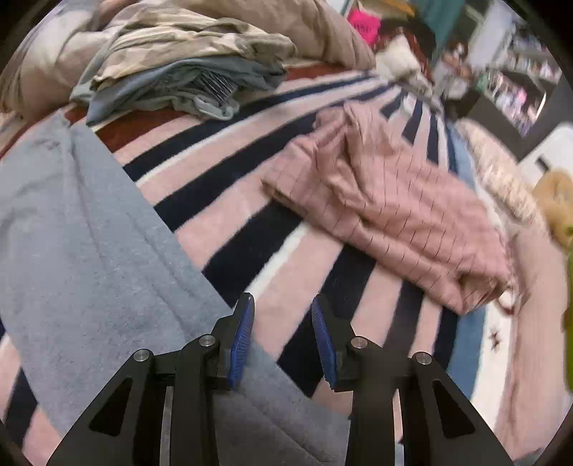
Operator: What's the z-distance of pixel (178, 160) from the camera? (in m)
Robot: 0.180m
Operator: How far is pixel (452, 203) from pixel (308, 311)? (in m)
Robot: 0.197m
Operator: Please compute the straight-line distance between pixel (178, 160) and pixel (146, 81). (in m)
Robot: 0.121m
